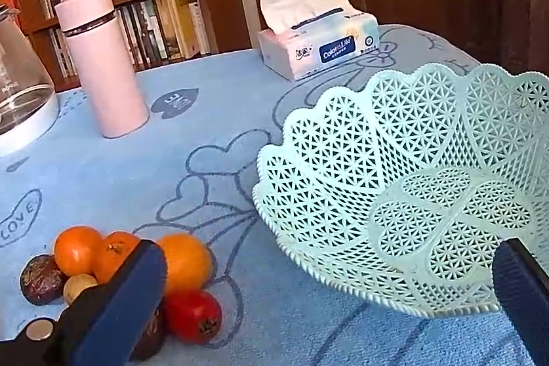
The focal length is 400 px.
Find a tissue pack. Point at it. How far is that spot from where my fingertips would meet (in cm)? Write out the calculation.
Where the fingertips would meet: pixel (329, 241), depth ≈ 12.9 cm
Tissue pack: pixel (317, 31), depth ≈ 46.0 cm
Forward = object depth - fingertip depth = 46.0 - 12.9 = 33.1 cm
Right of the fingertips ≈ -1.2 cm
Down from the fingertips ≈ -15.2 cm
Distance = sqrt(forward^2 + right^2 + down^2) = sqrt(33.1^2 + (-1.2)^2 + (-15.2)^2) = 36.4 cm
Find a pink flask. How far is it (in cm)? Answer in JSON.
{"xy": [87, 19], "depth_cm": 34.7}
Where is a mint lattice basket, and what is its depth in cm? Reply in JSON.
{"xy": [393, 187], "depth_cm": 27.0}
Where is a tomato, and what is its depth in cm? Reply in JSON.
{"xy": [193, 312], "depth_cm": 17.7}
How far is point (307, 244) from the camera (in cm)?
19.7
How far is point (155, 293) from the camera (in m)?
0.10
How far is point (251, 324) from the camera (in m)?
0.19
